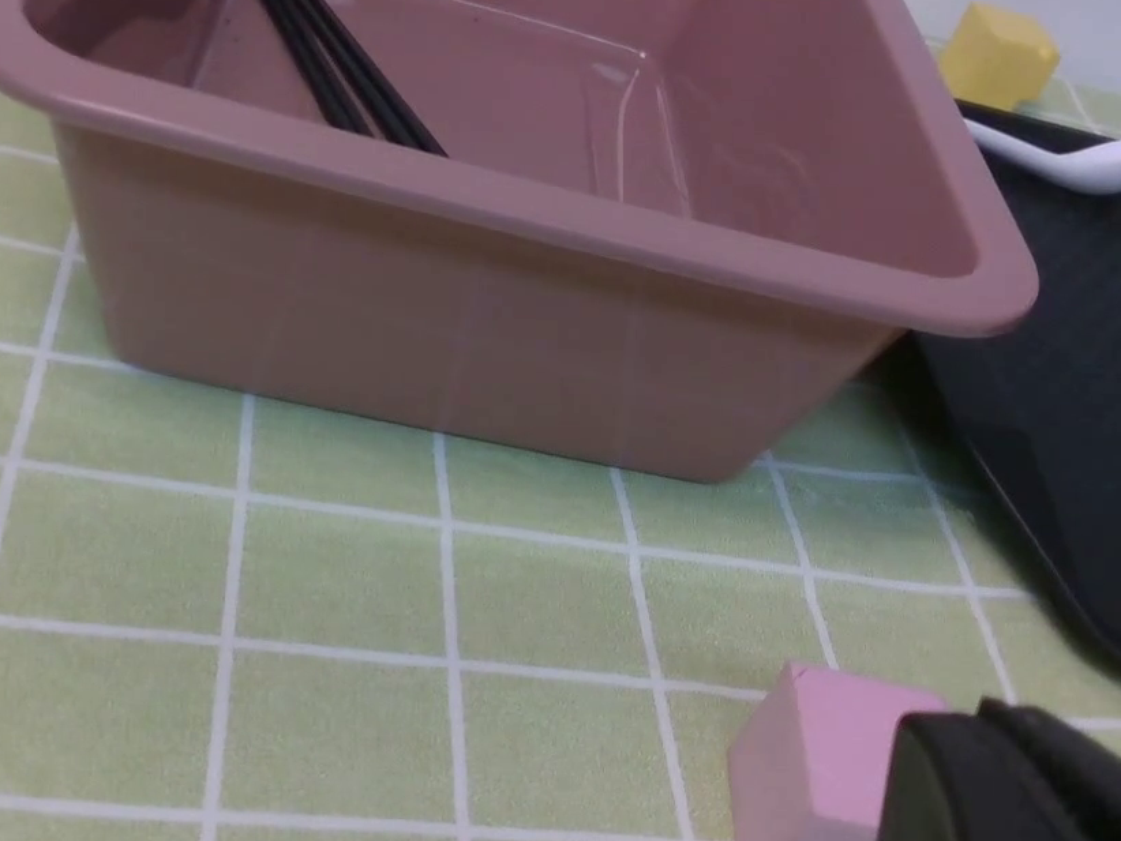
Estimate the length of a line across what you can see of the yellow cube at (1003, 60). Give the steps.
Actual size ≈ 4.7 cm
Edge pixels: (947, 45), (1052, 73)
Size in the image = √((1052 - 947)² + (73 - 45)²) = 109 px
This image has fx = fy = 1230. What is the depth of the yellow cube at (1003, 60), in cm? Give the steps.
Distance from the camera = focal length × actual size / size in the image = 1230 × 4.7 / 109 = 53.0 cm
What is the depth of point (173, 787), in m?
0.229
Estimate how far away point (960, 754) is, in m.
0.104
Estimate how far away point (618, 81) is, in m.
0.478
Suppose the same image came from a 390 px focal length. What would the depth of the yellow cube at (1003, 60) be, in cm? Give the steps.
Distance from the camera = focal length × actual size / size in the image = 390 × 4.7 / 109 = 16.8 cm
